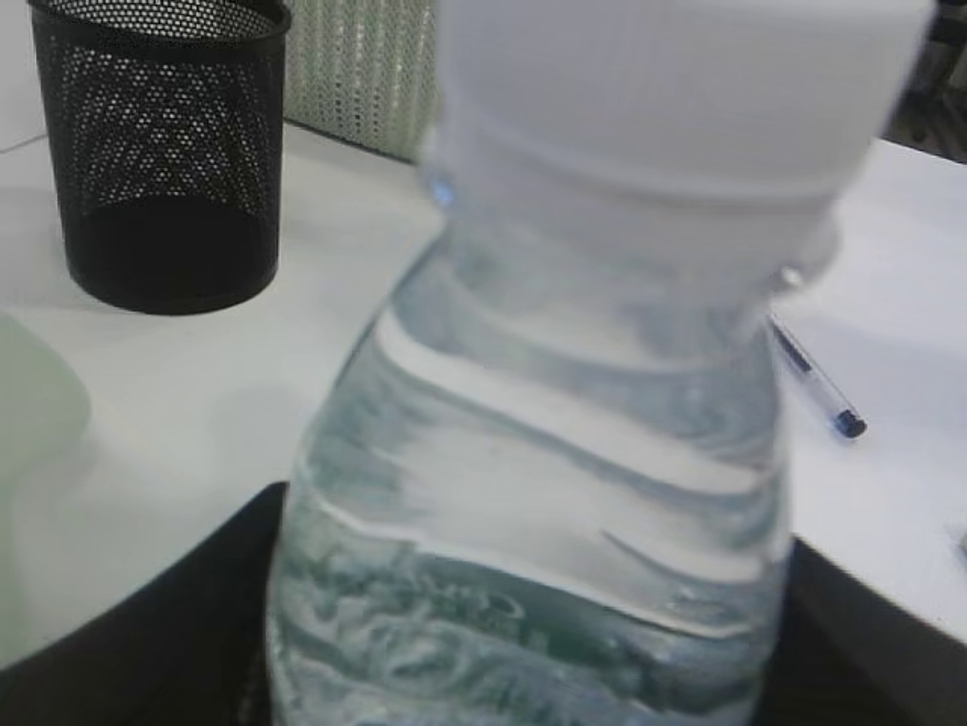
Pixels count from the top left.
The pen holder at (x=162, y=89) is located 18.1 cm from the end effector's fingertips.
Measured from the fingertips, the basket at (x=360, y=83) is 32.6 cm away.
